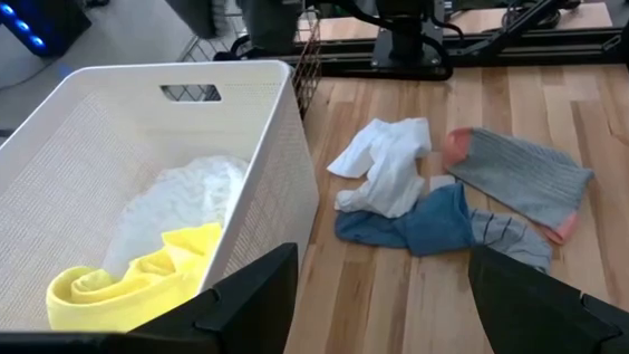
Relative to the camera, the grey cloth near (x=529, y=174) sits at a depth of 0.490 metres.
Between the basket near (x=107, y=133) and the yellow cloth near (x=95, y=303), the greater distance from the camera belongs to the basket.
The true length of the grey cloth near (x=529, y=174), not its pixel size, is 0.160 metres.
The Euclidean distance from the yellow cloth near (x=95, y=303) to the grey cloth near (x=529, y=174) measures 0.509 metres.
